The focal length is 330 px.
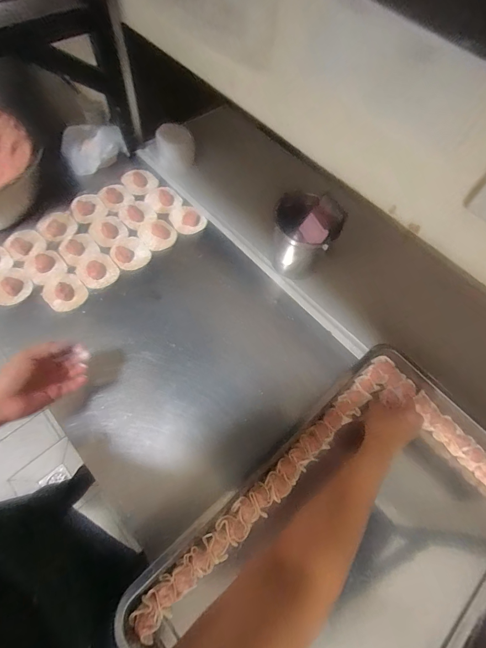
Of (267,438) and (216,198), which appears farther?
(216,198)

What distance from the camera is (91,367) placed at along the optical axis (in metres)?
0.596

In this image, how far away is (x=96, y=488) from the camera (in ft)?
4.026

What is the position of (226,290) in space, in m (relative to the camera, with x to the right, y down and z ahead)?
(-0.034, -0.070, 0.692)

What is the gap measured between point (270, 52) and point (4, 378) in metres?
0.558

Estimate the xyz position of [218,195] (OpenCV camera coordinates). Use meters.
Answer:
(-0.068, -0.358, 0.930)

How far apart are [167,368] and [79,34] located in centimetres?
63.6

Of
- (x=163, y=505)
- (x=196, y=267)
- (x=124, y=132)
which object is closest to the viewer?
(x=163, y=505)

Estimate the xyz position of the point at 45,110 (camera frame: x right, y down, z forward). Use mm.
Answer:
(-553, -596, 935)

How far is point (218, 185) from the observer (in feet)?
2.993

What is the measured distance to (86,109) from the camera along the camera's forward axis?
2.739ft

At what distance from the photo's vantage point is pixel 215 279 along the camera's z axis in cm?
70.0

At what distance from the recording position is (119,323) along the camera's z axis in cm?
64.1

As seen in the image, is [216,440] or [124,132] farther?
[124,132]

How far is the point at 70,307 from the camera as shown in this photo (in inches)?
25.99

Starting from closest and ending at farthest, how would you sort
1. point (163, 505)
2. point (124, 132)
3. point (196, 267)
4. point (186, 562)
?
point (186, 562) < point (163, 505) < point (196, 267) < point (124, 132)

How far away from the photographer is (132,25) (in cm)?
65.7

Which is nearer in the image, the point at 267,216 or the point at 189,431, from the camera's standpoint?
the point at 189,431

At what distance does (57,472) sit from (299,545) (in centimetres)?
120.6

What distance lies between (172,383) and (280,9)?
553mm

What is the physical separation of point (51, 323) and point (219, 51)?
0.551 metres

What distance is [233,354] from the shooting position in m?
0.642

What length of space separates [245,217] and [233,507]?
0.738m
